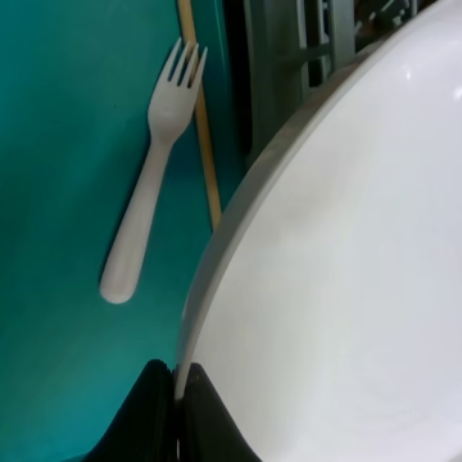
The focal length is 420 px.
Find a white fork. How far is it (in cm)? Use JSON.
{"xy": [175, 95], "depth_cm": 23.9}
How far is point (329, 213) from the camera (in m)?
0.098
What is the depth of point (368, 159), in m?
0.097
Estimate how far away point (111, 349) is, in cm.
27.9
